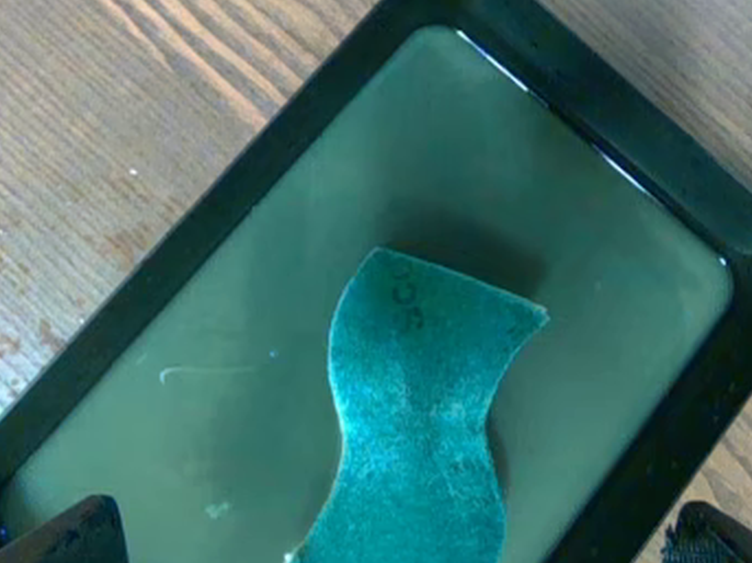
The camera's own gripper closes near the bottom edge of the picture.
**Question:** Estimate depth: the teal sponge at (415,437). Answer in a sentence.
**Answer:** In this image, the depth of the teal sponge at (415,437) is roughly 242 millimeters.

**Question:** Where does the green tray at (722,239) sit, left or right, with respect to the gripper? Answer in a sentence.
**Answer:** To bring the tool in line with the green tray at (722,239), nudge it right.

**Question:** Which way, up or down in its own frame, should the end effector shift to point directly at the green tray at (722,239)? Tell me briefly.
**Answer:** It's down.

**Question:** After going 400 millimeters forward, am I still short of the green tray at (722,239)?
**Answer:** Nope.

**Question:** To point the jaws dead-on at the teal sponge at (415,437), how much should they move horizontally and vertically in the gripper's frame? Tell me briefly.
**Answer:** The gripper should go 7 millimeters right and 80 millimeters down.

